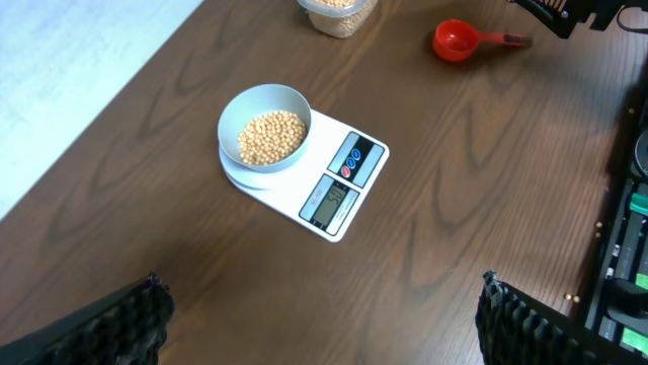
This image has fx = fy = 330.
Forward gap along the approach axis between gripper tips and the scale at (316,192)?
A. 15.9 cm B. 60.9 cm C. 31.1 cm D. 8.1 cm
C.
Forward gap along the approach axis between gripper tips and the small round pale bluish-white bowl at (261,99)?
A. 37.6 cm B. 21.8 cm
A.
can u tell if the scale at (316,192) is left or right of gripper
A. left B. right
A.
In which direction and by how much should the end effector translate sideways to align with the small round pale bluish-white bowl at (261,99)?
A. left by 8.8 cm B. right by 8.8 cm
A.
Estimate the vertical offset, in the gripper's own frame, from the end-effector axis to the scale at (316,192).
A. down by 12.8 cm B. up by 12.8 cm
A.
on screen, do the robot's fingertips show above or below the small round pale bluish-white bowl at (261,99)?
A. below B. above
A.
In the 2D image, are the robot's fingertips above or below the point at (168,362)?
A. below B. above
B.
